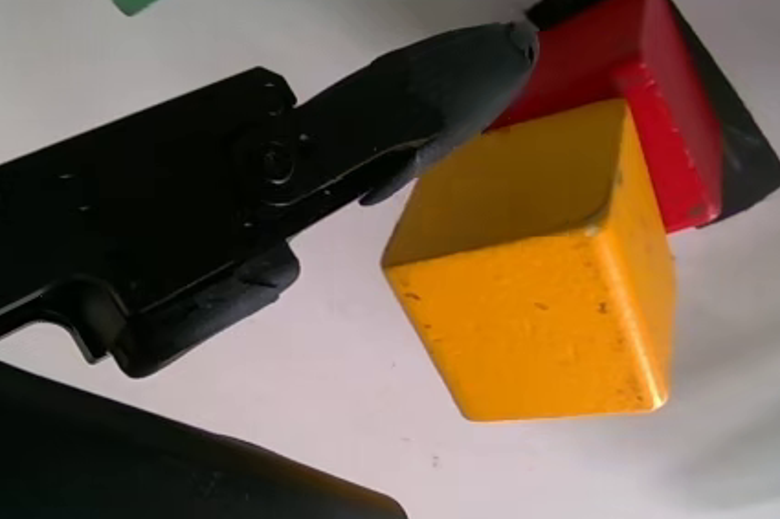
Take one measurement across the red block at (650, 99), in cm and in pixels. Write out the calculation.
Real size ≈ 5.4 cm
Opposite edges: (542, 35), (720, 141)
Apparent size = √((720 - 542)² + (141 - 35)²) = 207 px
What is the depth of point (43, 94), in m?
0.273
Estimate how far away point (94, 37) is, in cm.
24.7
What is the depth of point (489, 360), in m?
0.151
